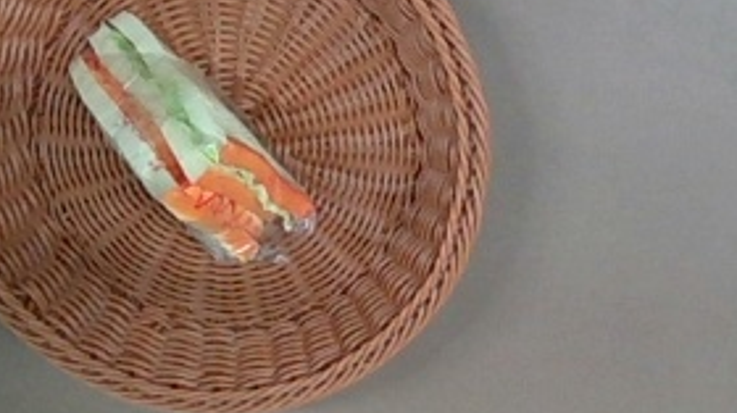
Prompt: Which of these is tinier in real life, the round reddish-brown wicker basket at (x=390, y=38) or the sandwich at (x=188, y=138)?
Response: the sandwich

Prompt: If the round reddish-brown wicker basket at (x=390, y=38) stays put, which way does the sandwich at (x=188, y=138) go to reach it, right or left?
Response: right

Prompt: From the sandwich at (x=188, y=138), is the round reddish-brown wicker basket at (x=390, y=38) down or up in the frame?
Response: up

